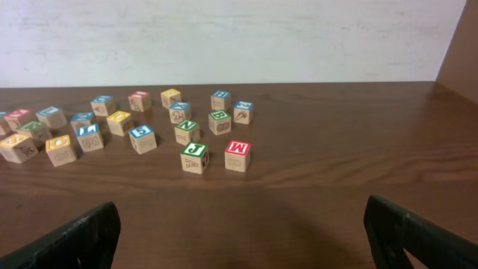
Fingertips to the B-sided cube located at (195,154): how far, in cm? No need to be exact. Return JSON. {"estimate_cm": 24}
